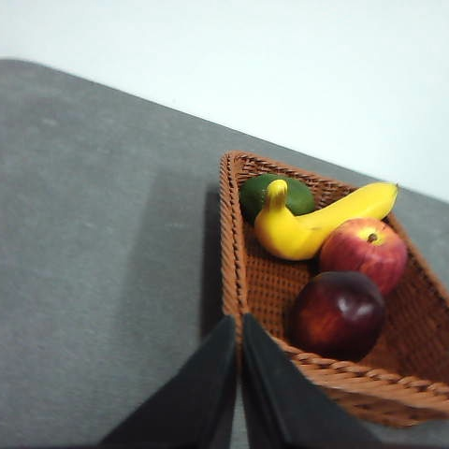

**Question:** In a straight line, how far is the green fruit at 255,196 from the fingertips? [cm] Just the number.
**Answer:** 29.5

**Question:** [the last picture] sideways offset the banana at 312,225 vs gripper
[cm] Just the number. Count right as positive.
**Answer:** 6.5

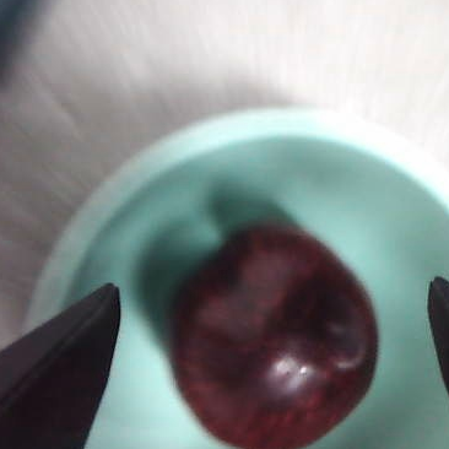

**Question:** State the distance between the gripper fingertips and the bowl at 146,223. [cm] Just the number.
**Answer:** 6.7

